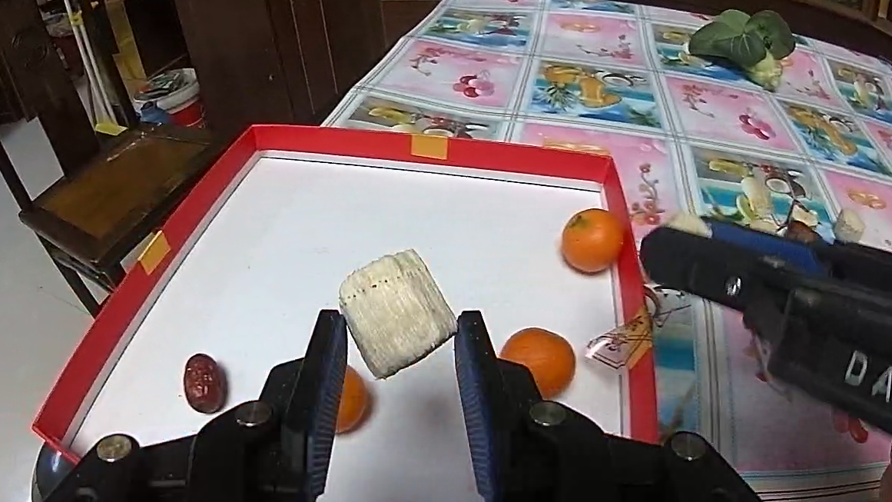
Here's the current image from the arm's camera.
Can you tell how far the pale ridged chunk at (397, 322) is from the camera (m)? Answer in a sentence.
The pale ridged chunk at (397, 322) is at a depth of 0.111m.
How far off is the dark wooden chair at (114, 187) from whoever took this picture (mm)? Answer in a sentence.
From the lens, the dark wooden chair at (114, 187) is about 873mm away.
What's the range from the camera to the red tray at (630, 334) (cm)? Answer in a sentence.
The red tray at (630, 334) sits 18.6cm from the camera.
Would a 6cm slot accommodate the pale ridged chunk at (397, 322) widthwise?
yes
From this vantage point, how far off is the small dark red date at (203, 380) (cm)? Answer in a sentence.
In this image, the depth of the small dark red date at (203, 380) is roughly 18.7cm.
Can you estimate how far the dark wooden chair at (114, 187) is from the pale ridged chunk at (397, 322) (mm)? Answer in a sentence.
The pale ridged chunk at (397, 322) and the dark wooden chair at (114, 187) are 975mm apart.
